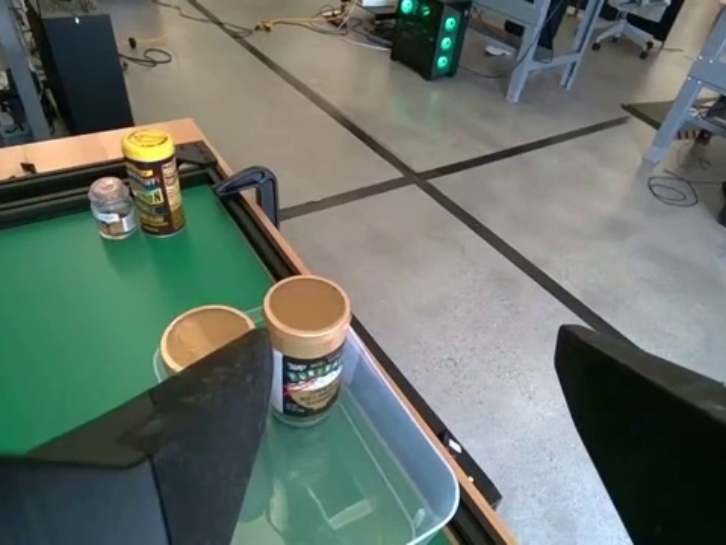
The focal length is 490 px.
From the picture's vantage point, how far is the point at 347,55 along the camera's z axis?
3375 mm

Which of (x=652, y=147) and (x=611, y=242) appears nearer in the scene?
(x=611, y=242)

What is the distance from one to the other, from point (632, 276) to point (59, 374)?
77.31 inches

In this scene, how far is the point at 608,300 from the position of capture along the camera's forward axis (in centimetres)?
177.1

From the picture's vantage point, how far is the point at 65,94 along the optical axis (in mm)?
1932

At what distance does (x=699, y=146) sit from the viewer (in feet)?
9.018

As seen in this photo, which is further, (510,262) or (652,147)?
(652,147)

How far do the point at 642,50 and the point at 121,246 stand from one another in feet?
15.553

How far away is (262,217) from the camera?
1.868ft

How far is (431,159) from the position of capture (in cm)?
241.1

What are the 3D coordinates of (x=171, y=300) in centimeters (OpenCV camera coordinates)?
(-18.6, 2.7, 47.8)

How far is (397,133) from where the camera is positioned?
2.568 metres

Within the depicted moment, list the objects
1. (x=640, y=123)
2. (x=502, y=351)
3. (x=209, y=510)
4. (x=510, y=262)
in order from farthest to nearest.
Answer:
(x=640, y=123) > (x=510, y=262) > (x=502, y=351) > (x=209, y=510)

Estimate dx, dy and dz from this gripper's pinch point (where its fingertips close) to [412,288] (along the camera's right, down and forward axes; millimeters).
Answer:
(160, 37, 1612)

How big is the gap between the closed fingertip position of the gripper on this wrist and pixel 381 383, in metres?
0.273

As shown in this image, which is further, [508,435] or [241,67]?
[241,67]

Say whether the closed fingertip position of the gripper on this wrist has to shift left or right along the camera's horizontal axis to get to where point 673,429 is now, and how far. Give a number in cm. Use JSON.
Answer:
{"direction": "right", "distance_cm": 3.5}

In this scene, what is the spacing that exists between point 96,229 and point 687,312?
1912 millimetres

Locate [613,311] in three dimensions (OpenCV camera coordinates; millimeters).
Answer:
(883, 135, 1733)

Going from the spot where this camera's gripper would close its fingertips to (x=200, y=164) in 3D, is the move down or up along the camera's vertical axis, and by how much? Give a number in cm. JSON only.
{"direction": "up", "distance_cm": 15.7}

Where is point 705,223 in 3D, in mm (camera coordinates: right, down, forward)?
(1553, -223, 2215)

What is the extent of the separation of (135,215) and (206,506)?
0.534 meters

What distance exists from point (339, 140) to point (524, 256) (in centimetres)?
110.5

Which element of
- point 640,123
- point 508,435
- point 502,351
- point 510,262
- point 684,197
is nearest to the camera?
point 508,435

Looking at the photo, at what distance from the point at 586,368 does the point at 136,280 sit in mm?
484

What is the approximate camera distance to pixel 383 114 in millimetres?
2739

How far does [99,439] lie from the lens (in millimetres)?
61
